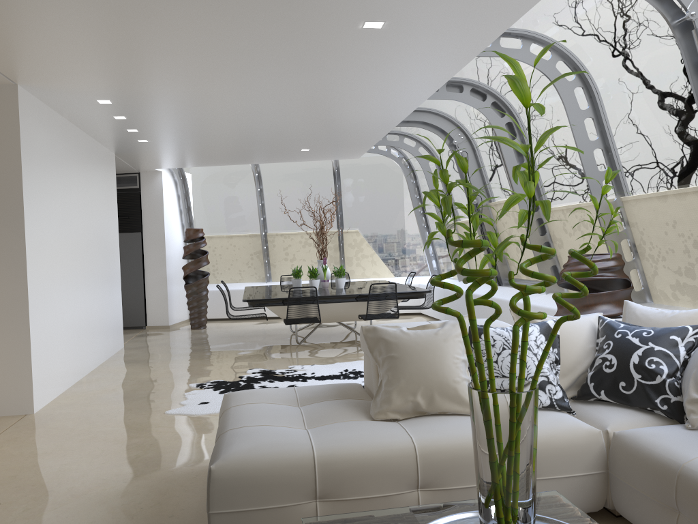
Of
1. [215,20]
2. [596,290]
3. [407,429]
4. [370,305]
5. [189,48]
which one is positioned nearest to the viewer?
[407,429]

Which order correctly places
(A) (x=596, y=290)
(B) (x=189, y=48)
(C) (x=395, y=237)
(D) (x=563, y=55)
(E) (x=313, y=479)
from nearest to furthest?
(E) (x=313, y=479)
(B) (x=189, y=48)
(A) (x=596, y=290)
(D) (x=563, y=55)
(C) (x=395, y=237)

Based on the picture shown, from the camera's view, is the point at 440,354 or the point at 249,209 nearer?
the point at 440,354

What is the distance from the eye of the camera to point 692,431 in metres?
2.67

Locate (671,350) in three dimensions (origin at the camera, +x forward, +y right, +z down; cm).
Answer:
(305, 163, 45)

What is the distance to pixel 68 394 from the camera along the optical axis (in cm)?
606

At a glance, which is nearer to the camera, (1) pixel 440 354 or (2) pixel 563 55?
(1) pixel 440 354

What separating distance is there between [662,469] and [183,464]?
280 centimetres

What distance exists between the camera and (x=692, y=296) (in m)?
5.12

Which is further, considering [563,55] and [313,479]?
[563,55]

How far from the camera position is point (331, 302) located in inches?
309

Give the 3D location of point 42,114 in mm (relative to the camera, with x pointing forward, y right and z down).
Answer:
(5906, -2994, -1442)

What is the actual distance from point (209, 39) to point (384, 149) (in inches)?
280

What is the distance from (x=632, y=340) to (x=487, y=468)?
5.95 feet

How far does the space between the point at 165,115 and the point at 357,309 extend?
353cm

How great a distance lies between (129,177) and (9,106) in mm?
6591

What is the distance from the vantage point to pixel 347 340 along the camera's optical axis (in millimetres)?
8894

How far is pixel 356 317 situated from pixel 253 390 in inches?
190

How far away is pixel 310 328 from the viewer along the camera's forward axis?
10.4 m

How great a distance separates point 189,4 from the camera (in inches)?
147

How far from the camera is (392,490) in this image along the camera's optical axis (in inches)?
105

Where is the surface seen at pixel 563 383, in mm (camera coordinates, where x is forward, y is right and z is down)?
(3315, 1176, 667)

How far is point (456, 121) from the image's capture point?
8442 millimetres
